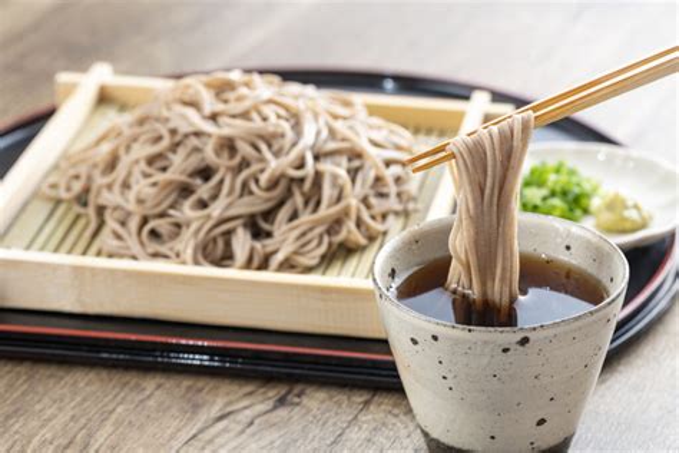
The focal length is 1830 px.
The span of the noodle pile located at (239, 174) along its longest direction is 6.3 in.
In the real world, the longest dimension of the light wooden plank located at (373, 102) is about 8.6 in.
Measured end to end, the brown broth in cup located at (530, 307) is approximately 2.9 in.
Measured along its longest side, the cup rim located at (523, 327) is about 3.3 in.
